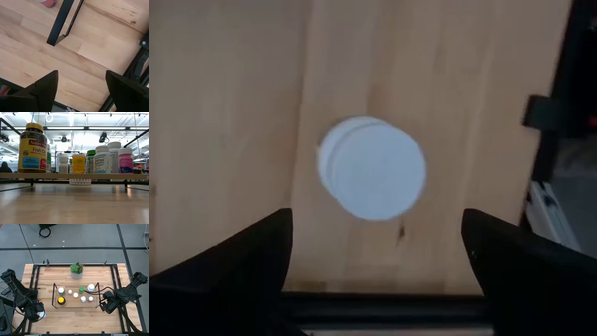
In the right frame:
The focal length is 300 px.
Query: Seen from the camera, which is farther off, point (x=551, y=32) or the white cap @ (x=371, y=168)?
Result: Point (x=551, y=32).
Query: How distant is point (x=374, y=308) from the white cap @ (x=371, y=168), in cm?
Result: About 16.4 cm.
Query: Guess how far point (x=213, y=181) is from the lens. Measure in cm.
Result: About 20.9 cm.
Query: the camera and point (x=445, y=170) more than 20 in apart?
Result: No.
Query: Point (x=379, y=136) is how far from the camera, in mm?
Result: About 133 mm.
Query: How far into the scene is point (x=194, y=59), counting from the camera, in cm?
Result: About 19.3 cm.
